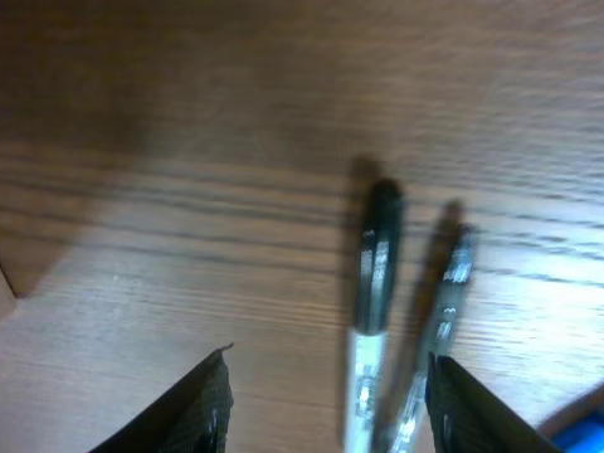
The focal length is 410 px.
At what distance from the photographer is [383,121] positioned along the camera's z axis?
0.111 metres

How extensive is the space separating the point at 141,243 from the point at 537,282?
134 mm

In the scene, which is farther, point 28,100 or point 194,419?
point 28,100

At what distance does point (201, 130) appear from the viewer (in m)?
0.123

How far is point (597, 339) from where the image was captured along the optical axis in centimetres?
13.0

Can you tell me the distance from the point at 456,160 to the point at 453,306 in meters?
0.046

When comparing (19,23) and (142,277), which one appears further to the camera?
(142,277)

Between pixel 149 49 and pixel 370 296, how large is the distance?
97 millimetres

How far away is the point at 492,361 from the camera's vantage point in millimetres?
143

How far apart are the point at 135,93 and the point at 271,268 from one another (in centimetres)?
6.9

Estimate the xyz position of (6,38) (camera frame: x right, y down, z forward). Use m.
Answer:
(-0.084, -0.054, 0.122)

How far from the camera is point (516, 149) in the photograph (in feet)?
0.351

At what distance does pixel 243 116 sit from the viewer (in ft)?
0.389

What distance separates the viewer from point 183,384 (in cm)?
7.7

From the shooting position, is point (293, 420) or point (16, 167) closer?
point (16, 167)

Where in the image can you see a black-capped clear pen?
(366, 302)

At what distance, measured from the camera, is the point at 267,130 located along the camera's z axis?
0.119m

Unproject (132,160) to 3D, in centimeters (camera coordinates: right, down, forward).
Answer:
(-5.3, -2.1, 13.3)
